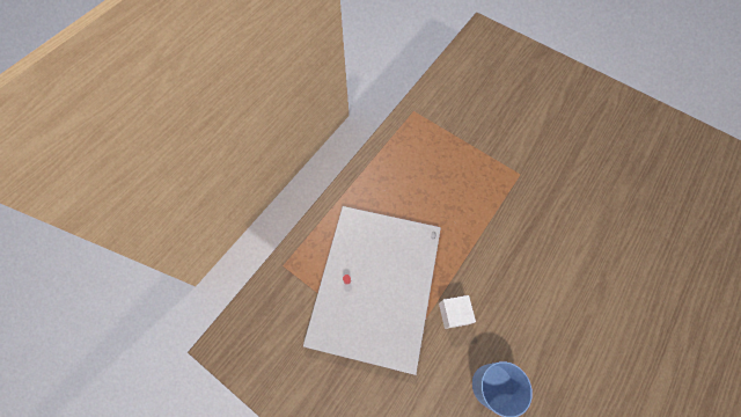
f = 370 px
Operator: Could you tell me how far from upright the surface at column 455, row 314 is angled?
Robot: 90 degrees
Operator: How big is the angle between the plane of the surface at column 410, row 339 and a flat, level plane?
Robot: 0 degrees
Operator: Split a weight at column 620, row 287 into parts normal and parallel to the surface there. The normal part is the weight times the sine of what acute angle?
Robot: 90 degrees
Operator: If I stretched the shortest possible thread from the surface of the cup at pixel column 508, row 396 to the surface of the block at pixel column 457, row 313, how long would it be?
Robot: 5.1 centimeters
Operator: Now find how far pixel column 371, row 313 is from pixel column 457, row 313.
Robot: 11.3 centimeters
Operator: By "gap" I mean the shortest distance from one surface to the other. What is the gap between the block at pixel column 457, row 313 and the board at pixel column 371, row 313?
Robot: 1.7 centimeters
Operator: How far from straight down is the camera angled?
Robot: 22 degrees
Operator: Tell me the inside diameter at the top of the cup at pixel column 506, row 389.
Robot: 5.5 centimeters
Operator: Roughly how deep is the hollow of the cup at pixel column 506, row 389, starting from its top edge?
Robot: 4.7 centimeters
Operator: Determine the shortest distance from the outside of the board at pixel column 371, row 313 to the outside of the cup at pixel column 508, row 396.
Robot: 7.2 centimeters
